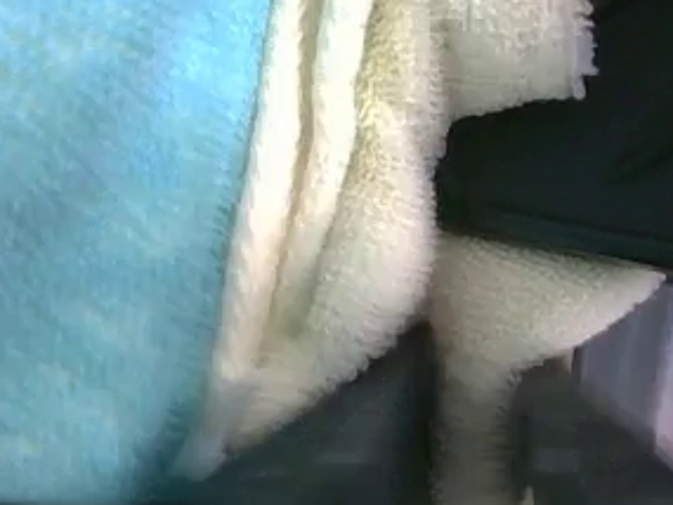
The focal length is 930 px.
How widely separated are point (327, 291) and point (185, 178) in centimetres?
2.2

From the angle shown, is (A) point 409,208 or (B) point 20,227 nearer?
(B) point 20,227

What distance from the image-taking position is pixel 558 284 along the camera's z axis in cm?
12.0

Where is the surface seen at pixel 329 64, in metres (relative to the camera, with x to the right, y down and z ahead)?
(-0.001, -0.023, 0.115)

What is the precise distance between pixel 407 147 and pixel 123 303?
0.04 metres

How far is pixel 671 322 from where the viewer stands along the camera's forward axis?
1.370 feet

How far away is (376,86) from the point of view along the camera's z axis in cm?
11.8

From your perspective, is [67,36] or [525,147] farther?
[525,147]

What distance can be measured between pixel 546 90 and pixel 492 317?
31 mm

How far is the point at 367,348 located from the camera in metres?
0.12

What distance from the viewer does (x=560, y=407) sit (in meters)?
0.10

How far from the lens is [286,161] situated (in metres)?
0.12

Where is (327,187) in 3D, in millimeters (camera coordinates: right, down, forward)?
(-1, -8, 116)

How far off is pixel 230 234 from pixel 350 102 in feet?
0.07

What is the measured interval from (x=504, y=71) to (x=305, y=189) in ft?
0.10

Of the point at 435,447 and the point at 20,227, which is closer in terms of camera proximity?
the point at 20,227

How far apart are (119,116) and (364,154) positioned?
0.03 metres

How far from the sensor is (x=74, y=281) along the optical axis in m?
0.10

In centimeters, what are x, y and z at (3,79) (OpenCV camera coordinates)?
(-3.0, -1.6, 9.1)

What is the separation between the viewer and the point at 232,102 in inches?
4.41

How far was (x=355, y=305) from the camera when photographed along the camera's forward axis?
116 millimetres
